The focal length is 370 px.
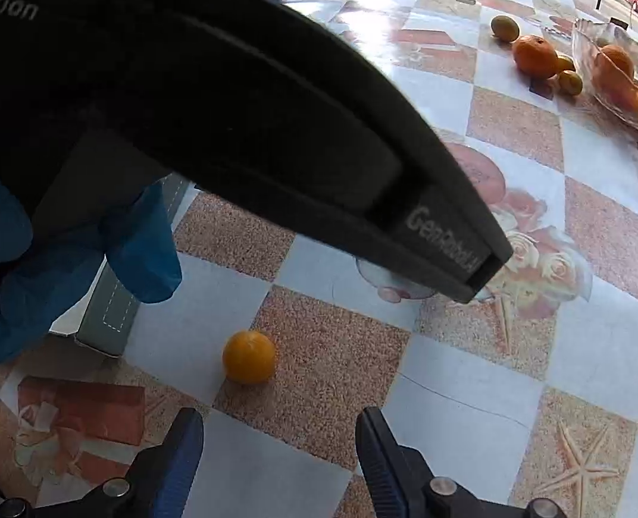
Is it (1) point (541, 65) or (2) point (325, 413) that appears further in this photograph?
(1) point (541, 65)

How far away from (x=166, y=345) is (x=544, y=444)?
17.7 cm

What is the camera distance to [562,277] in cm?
15.2

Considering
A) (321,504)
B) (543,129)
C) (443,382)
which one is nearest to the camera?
(321,504)

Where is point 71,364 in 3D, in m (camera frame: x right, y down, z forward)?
(-0.130, 0.051, 0.155)

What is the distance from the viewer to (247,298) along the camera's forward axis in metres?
0.17

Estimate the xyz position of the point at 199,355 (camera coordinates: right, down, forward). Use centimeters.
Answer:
(-5.3, 4.3, 15.3)

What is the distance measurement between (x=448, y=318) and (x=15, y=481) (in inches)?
9.48

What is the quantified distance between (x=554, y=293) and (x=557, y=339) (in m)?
0.02

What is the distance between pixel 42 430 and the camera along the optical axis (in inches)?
5.28

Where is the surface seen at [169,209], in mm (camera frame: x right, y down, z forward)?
(-80, -29, 188)

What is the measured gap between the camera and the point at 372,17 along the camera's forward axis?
0.29 m

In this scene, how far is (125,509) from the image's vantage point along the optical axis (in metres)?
0.06

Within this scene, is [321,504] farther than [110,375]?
No

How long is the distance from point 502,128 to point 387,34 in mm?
137

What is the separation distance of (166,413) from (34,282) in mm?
99

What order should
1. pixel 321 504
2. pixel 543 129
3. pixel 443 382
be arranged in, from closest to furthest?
pixel 321 504, pixel 443 382, pixel 543 129

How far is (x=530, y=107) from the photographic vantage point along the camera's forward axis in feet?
0.70

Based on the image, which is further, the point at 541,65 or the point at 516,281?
the point at 541,65

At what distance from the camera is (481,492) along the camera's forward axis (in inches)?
4.42

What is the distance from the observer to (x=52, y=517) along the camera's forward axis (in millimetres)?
47

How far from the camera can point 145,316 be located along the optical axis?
0.545 ft

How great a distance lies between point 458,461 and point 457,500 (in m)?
0.08
